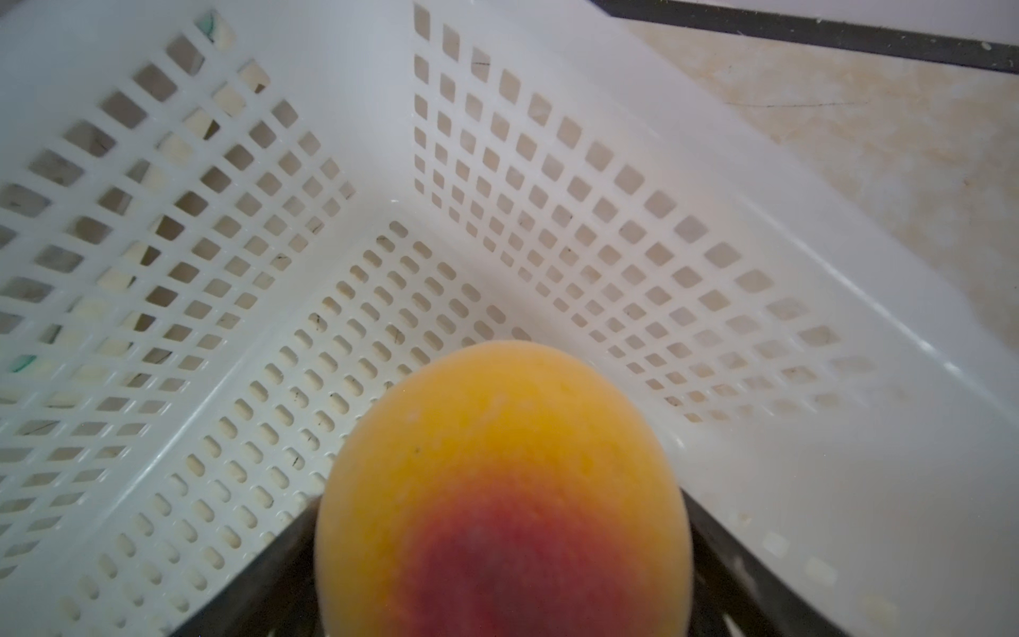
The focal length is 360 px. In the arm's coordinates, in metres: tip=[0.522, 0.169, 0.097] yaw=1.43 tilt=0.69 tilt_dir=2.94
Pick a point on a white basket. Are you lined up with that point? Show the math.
White basket: at (458, 173)
Spot straight below the gripper: (492, 462)
Gap right in the image ≈ -0.016 m
Gap up in the image ≈ 0.109 m
Image right, in the arm's axes = (cos(yaw), sin(yaw)) = (cos(1.43), sin(1.43)) = (0.140, 0.990)
Image up, in the arm's axes = (-sin(yaw), cos(yaw)) = (-0.990, 0.140)
Move = gap right × image right + gap up × image up = -0.016 × (0.140, 0.990) + 0.109 × (-0.990, 0.140) = (-0.110, -0.001) m
New position = tip + move = (0.522, 0.169) + (-0.110, -0.001) = (0.412, 0.168) m
Length of the move = √((-0.110)² + (-0.001)²) = 0.110 m
Lined up (within 0.02 m)? 0.110 ≥ 0.02, so no
